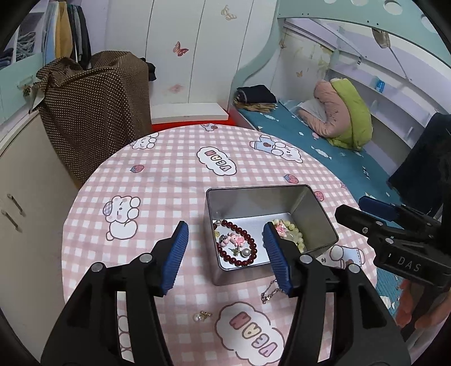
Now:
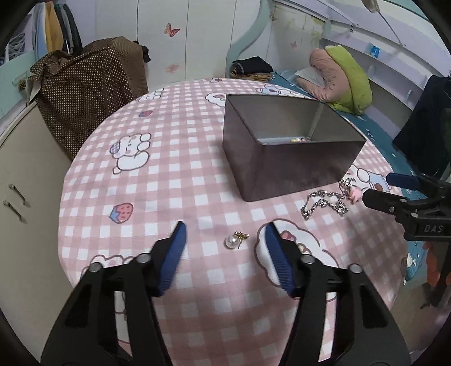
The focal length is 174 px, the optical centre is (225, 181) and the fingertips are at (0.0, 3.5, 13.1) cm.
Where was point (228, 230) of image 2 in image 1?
[197, 308]
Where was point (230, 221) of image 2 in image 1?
[199, 301]
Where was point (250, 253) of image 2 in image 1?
[212, 325]
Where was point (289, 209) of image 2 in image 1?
[251, 294]
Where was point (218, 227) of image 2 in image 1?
[189, 305]
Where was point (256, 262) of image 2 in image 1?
[216, 333]
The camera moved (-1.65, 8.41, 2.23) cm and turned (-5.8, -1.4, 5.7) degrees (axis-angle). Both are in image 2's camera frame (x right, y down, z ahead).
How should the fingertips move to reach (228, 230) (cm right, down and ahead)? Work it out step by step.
Same point in image 1: (197, 308)
Lens distortion: too large to triangulate
Estimated depth ≈ 14.4 cm
Right of the camera ≈ 0.2 cm
Down from the camera ≈ 4.2 cm
Offset = (right, down, depth) - fingertips = (0.2, 4.2, 14.4) - (0.0, 3.5, 13.1) = (0.2, 0.7, 1.3) cm
Between the fingers? maybe
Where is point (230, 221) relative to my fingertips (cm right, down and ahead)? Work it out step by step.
Same point in image 1: (199, 301)
Lens distortion: too large to triangulate
Estimated depth ≈ 14.9 cm
Right of the camera ≈ 0.4 cm
Down from the camera ≈ 3.6 cm
Offset = (right, down, depth) - fingertips = (0.4, 3.6, 14.9) - (0.0, 3.5, 13.1) = (0.4, 0.1, 1.8) cm
Between the fingers? no
